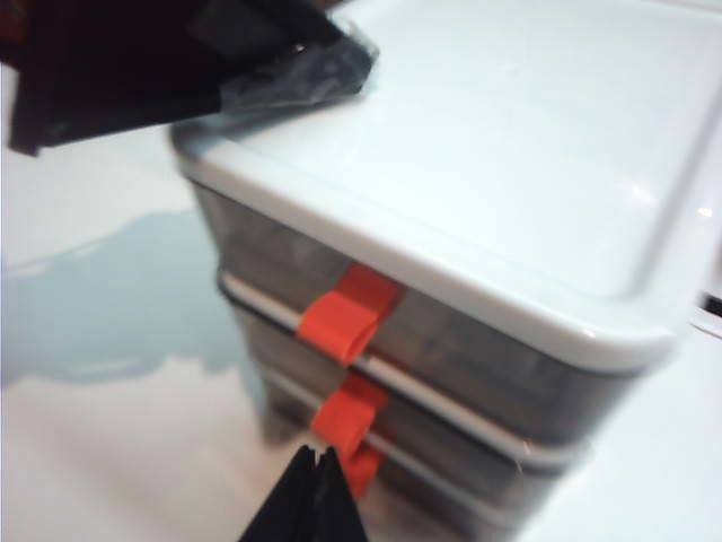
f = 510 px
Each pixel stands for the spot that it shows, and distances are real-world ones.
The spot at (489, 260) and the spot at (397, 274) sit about 1.9 cm from each other.
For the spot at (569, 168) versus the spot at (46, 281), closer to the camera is the spot at (569, 168).
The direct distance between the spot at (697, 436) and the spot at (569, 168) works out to 19.1 cm.
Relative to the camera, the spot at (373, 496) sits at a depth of 22.2 cm.
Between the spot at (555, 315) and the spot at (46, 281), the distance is 31.1 cm.
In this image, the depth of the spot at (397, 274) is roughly 10.5 cm.
